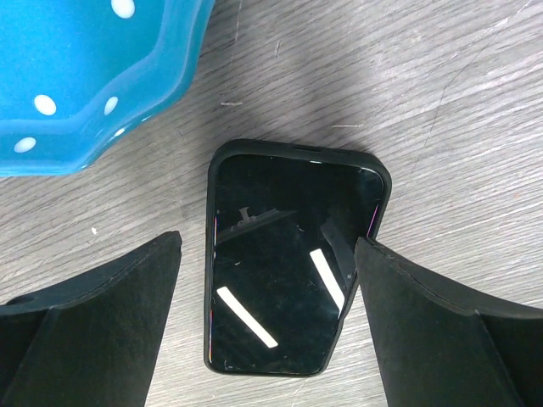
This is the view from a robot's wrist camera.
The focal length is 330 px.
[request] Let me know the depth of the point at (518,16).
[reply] roughly 112 mm
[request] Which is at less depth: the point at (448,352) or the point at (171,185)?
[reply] the point at (448,352)
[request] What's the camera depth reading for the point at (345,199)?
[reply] roughly 141 mm
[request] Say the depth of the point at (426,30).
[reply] roughly 114 mm
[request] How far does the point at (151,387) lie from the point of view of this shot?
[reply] roughly 238 mm
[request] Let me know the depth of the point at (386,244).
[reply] roughly 164 mm
